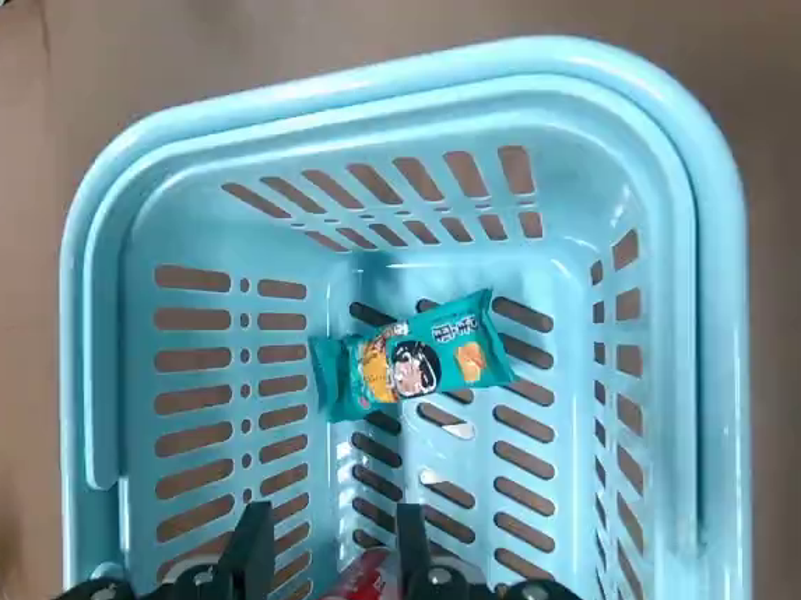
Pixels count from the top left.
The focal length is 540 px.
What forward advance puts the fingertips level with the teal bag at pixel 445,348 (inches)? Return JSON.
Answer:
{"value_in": 6.1}
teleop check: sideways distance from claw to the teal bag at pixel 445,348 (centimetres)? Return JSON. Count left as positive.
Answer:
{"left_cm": -5.3}
